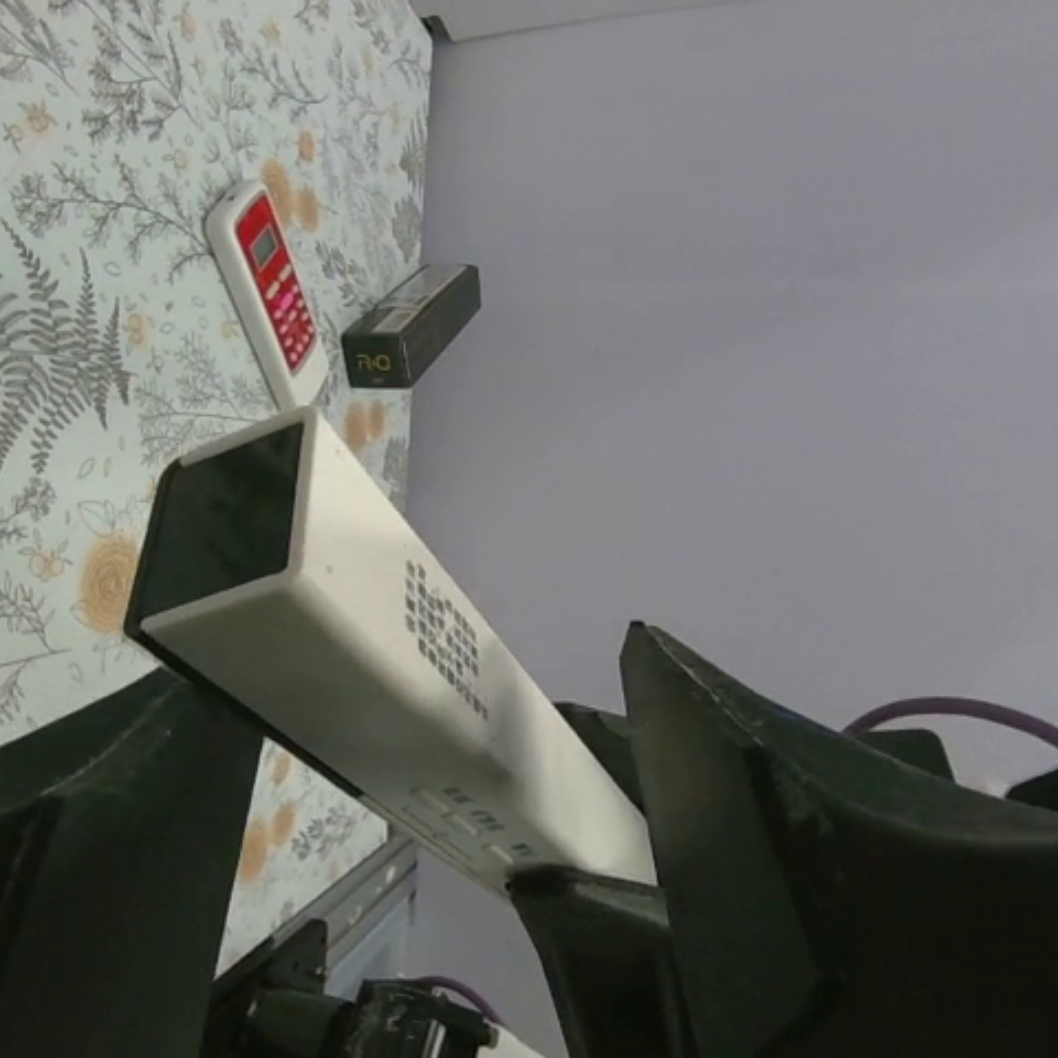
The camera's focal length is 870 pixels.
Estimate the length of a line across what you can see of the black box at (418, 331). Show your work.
Physical span ≈ 5.9 cm
Edge pixels: (386, 299), (440, 353)
Span in pixels = √((440 - 386)² + (353 - 299)²) = 76 px
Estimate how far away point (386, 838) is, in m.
0.761
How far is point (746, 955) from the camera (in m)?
0.087
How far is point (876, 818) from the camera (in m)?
0.066
